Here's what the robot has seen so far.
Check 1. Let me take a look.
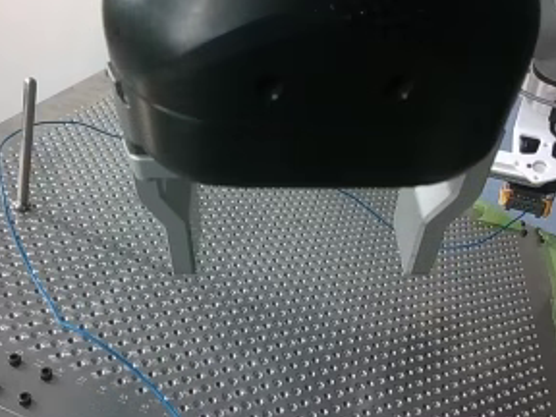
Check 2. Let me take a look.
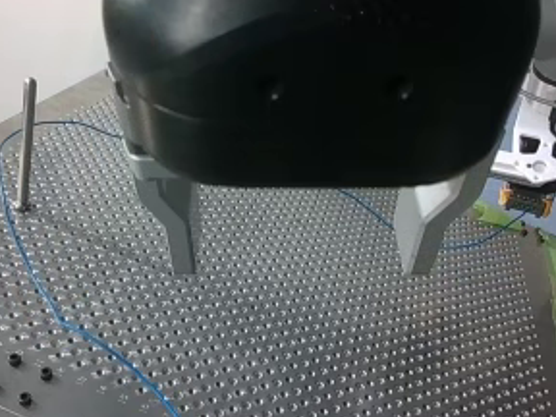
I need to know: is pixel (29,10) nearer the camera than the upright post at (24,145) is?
No.
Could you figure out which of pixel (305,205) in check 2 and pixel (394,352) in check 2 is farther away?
pixel (305,205) in check 2
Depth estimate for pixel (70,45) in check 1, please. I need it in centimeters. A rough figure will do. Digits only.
158
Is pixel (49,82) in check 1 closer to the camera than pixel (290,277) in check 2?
No.
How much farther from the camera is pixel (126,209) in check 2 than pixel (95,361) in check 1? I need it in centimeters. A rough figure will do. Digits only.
21
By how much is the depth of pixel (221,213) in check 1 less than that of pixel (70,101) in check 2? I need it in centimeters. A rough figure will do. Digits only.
14
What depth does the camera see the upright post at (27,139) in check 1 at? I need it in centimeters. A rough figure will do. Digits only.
62
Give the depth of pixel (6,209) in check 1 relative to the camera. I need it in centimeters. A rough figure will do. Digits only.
65
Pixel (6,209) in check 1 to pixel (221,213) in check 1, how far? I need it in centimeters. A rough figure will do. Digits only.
26
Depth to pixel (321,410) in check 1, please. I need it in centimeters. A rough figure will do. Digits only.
55
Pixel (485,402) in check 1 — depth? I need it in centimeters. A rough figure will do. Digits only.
63
